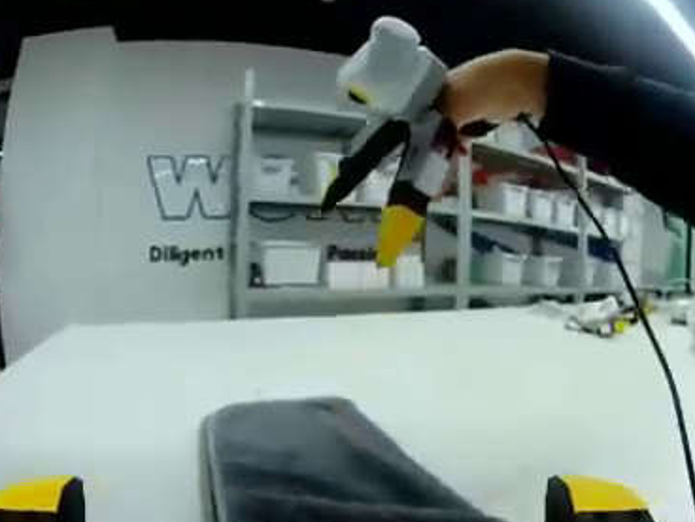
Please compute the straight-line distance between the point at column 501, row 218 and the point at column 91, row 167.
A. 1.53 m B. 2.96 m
B.

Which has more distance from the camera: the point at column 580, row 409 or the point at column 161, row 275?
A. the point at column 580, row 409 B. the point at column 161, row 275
B.

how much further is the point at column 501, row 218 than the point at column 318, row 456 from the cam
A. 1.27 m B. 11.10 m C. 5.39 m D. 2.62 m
D.

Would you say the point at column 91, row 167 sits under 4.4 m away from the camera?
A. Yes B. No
A.

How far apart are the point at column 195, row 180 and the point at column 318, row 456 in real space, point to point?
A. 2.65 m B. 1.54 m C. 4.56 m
A.

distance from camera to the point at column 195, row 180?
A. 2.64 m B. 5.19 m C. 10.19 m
A.

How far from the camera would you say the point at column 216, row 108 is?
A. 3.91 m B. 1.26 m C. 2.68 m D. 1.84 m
C.

